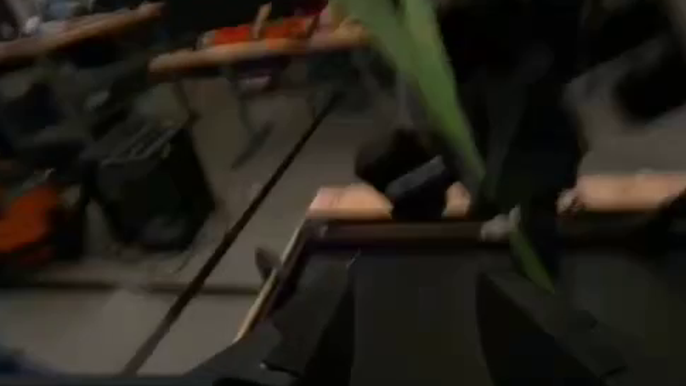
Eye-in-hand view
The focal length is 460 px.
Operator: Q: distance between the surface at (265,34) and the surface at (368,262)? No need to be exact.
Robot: 2.7 m
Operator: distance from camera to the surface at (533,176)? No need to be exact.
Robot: 0.2 m
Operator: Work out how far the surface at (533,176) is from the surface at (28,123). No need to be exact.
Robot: 4.2 m
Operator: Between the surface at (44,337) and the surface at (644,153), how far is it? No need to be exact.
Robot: 3.2 m
